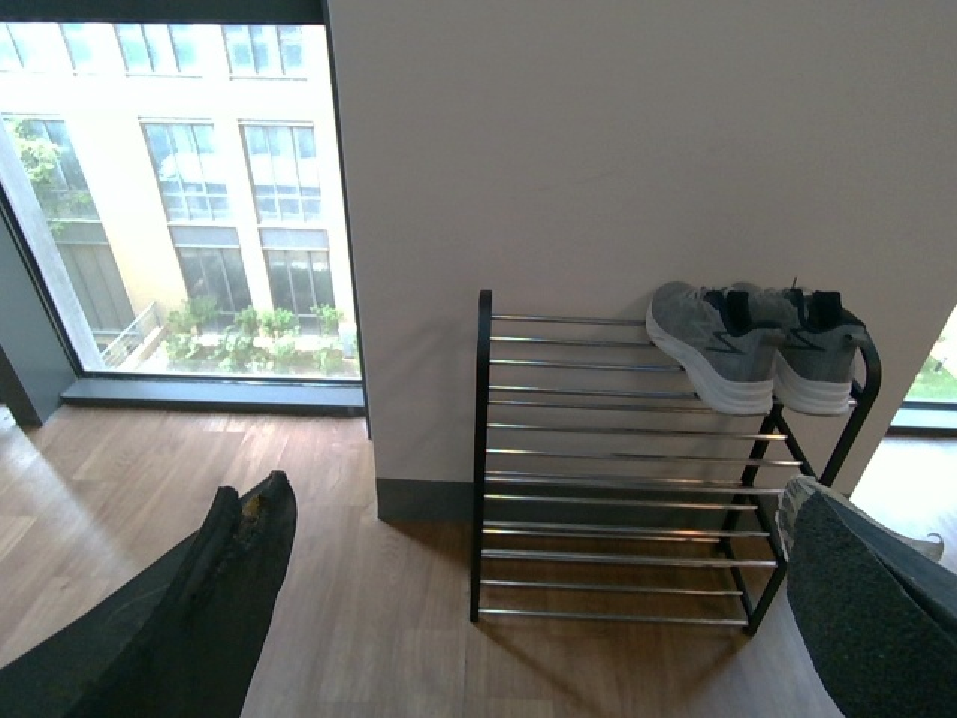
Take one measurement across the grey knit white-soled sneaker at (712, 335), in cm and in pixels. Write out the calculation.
Physical span ~ 13.1 cm
Edge pixels: (702, 398), (721, 290)
Span in the image = sqrt((721 - 702)**2 + (398 - 290)**2) = 110 px
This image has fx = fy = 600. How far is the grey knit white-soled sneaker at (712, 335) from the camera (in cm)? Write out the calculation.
Distance from the camera = focal length * physical span / span in the image = 600 * 13.1 / 110 = 71.5 cm
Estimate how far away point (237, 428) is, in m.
1.370
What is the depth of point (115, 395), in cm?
147.2
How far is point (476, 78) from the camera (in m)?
0.671
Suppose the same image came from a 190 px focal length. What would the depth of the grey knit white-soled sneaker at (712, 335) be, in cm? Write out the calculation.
Distance from the camera = focal length * physical span / span in the image = 190 * 13.1 / 110 = 22.6 cm
